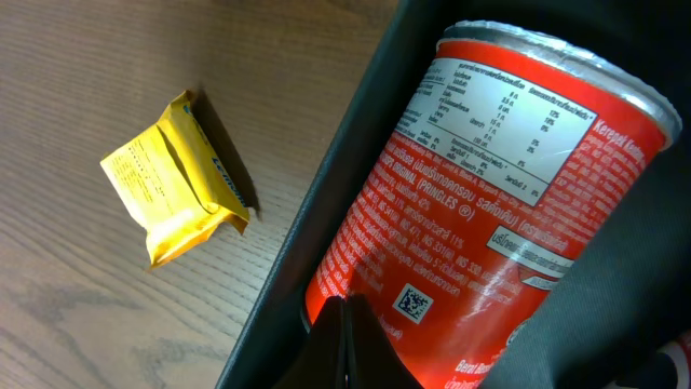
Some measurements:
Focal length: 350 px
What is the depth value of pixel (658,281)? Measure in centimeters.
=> approximately 13.1 cm
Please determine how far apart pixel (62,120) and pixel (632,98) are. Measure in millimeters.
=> approximately 285 mm
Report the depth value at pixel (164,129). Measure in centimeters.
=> approximately 16.9 cm
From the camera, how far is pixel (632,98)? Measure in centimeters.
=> approximately 8.3 cm
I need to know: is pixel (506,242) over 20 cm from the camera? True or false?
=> false
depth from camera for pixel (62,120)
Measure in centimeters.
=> approximately 22.1 cm
